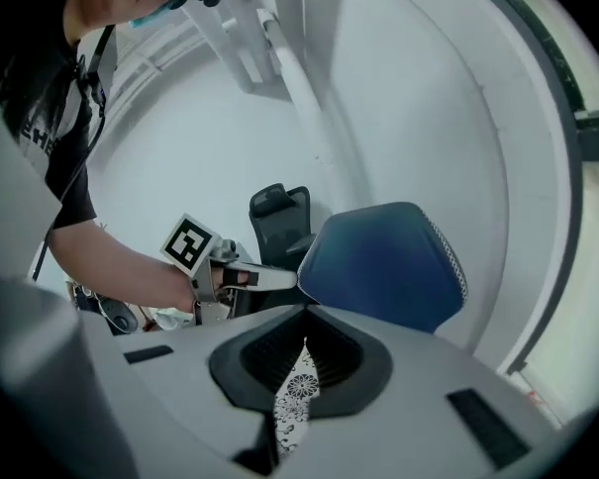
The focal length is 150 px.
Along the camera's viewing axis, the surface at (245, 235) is 1288 millimeters out.
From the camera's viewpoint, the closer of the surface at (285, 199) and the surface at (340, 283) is the surface at (340, 283).
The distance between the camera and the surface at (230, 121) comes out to 1030 millimeters.
